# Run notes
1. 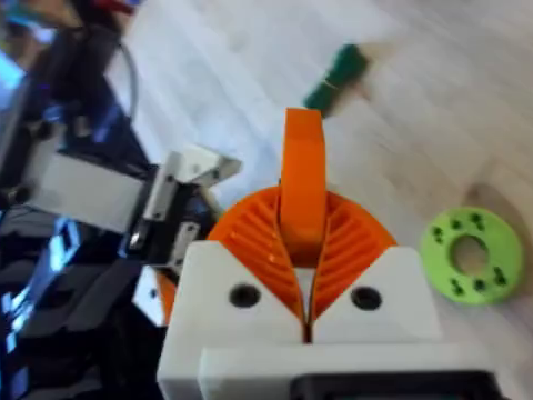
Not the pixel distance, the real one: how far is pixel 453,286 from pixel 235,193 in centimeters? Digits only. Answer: 34.6
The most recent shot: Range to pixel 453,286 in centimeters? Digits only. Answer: 37.3
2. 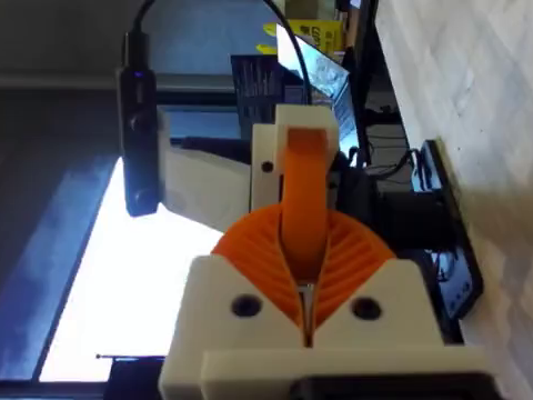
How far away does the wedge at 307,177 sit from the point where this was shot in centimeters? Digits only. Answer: 15.8
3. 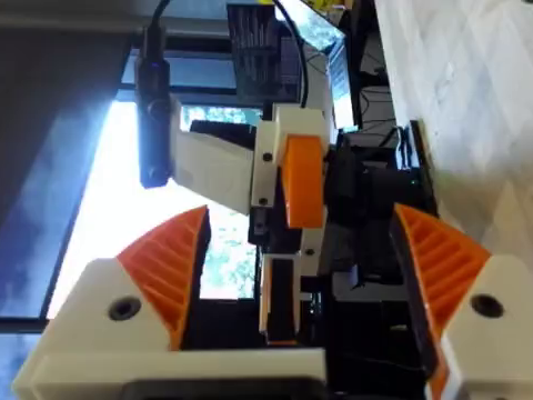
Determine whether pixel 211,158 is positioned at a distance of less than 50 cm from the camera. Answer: yes
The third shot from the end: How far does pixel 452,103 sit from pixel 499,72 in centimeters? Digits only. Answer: 5.3
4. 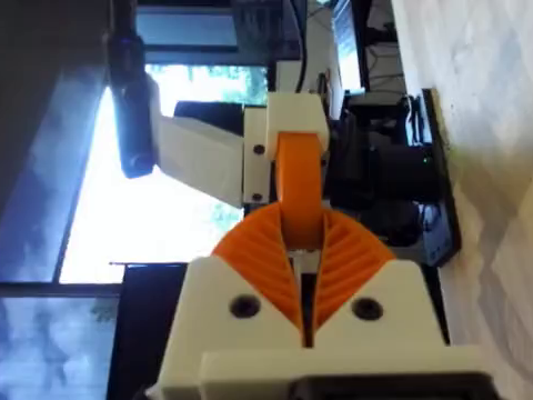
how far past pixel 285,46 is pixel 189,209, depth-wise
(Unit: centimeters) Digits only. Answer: 43.1
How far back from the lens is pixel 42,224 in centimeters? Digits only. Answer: 255.7
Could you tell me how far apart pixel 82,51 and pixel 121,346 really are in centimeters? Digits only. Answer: 222.4
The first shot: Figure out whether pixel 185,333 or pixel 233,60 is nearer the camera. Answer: pixel 185,333
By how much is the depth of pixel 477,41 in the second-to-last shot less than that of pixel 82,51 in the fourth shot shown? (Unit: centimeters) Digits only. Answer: 274.1
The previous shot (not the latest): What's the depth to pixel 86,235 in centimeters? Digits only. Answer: 261.9
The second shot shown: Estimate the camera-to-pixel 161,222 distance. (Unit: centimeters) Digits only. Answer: 283.8
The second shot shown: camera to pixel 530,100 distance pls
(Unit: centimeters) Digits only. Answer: 27.8
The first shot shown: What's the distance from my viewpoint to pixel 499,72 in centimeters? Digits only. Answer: 39.1
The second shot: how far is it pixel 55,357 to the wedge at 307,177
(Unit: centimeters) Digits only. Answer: 258.7
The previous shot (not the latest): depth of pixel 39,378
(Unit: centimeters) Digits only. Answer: 9.6
